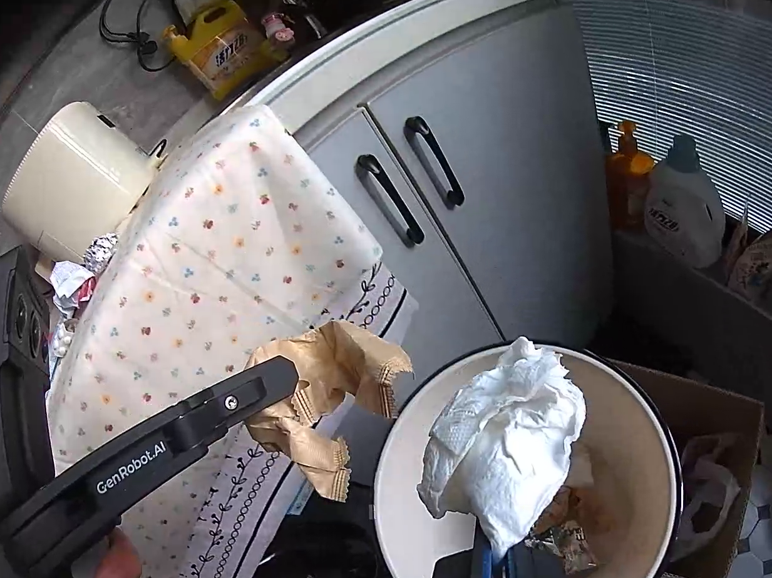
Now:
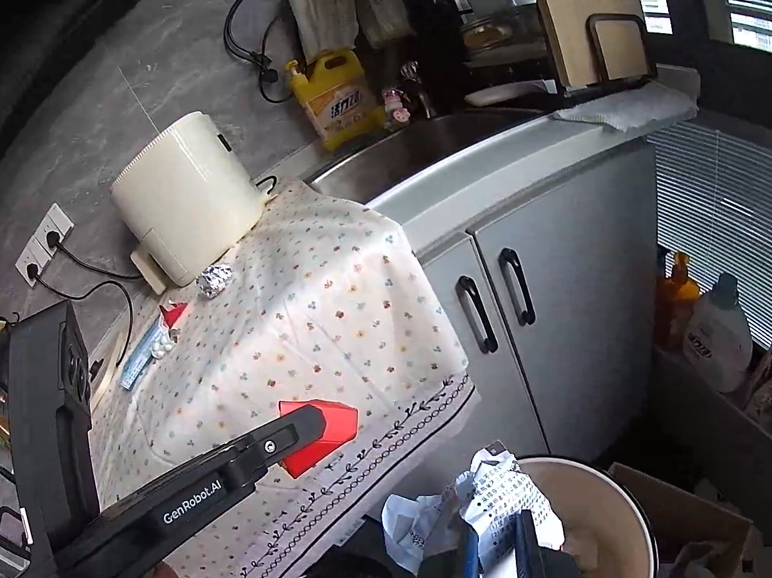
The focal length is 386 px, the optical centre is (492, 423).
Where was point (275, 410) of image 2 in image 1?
[158, 363]
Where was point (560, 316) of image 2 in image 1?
[495, 197]
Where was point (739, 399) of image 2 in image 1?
[719, 274]
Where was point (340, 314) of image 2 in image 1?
[208, 224]
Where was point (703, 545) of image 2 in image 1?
[709, 439]
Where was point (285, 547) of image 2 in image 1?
[231, 530]
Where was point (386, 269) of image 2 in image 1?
[256, 157]
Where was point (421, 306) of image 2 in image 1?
[307, 191]
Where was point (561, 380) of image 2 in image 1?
[513, 273]
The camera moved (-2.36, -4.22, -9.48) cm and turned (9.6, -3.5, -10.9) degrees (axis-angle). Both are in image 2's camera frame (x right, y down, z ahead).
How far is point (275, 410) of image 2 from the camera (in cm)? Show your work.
In image 1: (158, 363)
Lens distortion: too large to triangulate
Depth ≈ 32.9 cm
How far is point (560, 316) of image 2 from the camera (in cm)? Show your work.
In image 1: (495, 197)
Lens distortion: too large to triangulate
Depth ≈ 54.8 cm
